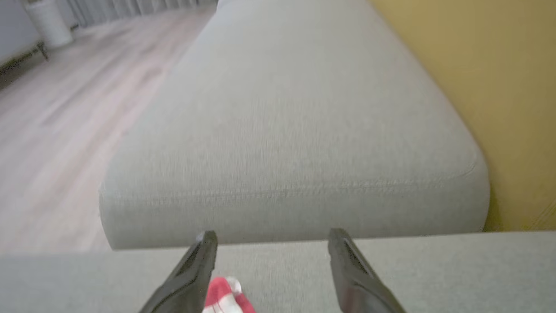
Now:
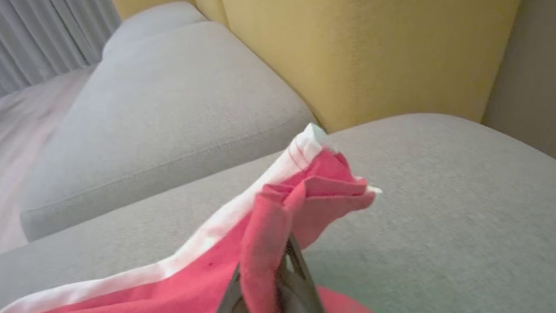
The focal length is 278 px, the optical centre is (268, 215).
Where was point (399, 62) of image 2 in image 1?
out of view
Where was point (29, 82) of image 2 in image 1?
[140, 11]
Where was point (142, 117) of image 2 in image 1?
[261, 113]
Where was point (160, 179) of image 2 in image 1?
[266, 208]
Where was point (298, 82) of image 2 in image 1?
[474, 113]
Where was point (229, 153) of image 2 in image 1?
[363, 200]
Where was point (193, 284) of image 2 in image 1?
out of view
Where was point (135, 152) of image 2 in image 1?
[244, 163]
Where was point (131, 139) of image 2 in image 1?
[243, 142]
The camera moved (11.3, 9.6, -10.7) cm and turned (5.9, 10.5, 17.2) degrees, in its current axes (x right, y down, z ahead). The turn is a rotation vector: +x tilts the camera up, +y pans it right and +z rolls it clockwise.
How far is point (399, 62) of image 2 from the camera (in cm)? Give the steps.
Same point in image 1: out of view, so can't triangulate
Estimated depth ≈ 40.5 cm
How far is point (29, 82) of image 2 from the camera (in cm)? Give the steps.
Same point in image 1: (140, 11)
Lens distortion: too large to triangulate
Estimated depth ≈ 274.7 cm
